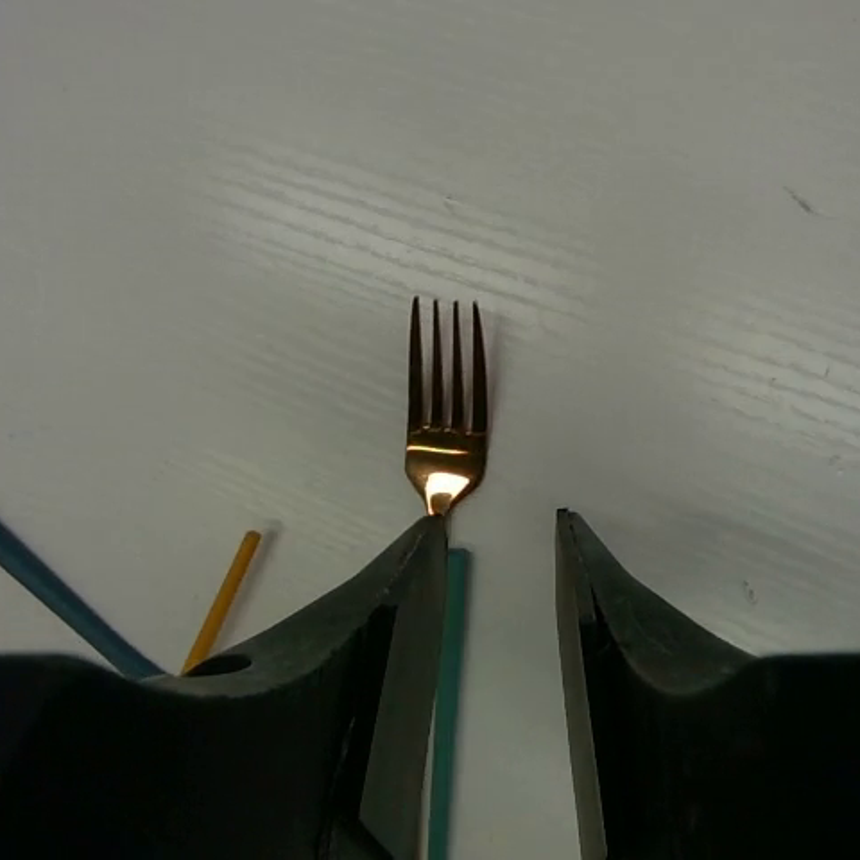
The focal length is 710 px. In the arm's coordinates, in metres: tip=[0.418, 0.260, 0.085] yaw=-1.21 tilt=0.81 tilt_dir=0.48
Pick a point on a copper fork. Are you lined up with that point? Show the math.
Copper fork: pixel (447, 447)
Where the gripper would land if lowered straight down: (530, 489)
Offset right in the image ≈ -0.023 m
Offset up in the image ≈ 0.013 m
Image right, in the arm's axes = (cos(yaw), sin(yaw)) = (cos(-1.21), sin(-1.21)) = (0.353, -0.936)
Image up, in the arm's axes = (-sin(yaw), cos(yaw)) = (0.936, 0.353)
Move = offset right × image right + offset up × image up = -0.023 × (0.353, -0.936) + 0.013 × (0.936, 0.353) = (0.004, 0.026) m
Target = tip + move = (0.418, 0.260) + (0.004, 0.026) = (0.422, 0.286) m
Length of the move = √(0.004² + 0.026²) = 0.026 m
Lined up (within 0.02 m)? 0.026 ≥ 0.02, so no
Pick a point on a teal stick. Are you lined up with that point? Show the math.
Teal stick: pixel (447, 801)
Where the gripper would land if lowered straight down: (530, 489)
Offset right in the image ≈ -0.028 m
Offset up in the image ≈ -0.099 m
Image right, in the arm's axes = (cos(yaw), sin(yaw)) = (cos(-1.21), sin(-1.21)) = (0.353, -0.936)
Image up, in the arm's axes = (-sin(yaw), cos(yaw)) = (0.936, 0.353)
Move = offset right × image right + offset up × image up = -0.028 × (0.353, -0.936) + (-0.099) × (0.936, 0.353) = (-0.103, -0.009) m
Target = tip + move = (0.418, 0.260) + (-0.103, -0.009) = (0.315, 0.251) m
Length of the move = √((-0.103)² + (-0.009)²) = 0.103 m
Lined up (within 0.02 m)? 0.103 ≥ 0.02, so no
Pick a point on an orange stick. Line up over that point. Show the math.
Orange stick: pixel (228, 590)
Where the gripper would land if lowered straight down: (530, 489)
Offset right in the image ≈ -0.092 m
Offset up in the image ≈ -0.031 m
Image right, in the arm's axes = (cos(yaw), sin(yaw)) = (cos(-1.21), sin(-1.21)) = (0.353, -0.936)
Image up, in the arm's axes = (-sin(yaw), cos(yaw)) = (0.936, 0.353)
Move = offset right × image right + offset up × image up = -0.092 × (0.353, -0.936) + (-0.031) × (0.936, 0.353) = (-0.061, 0.075) m
Target = tip + move = (0.418, 0.260) + (-0.061, 0.075) = (0.357, 0.335) m
Length of the move = √((-0.061)² + 0.075²) = 0.097 m
Lined up to begin with (within 0.02 m)? 0.097 ≥ 0.02, so no
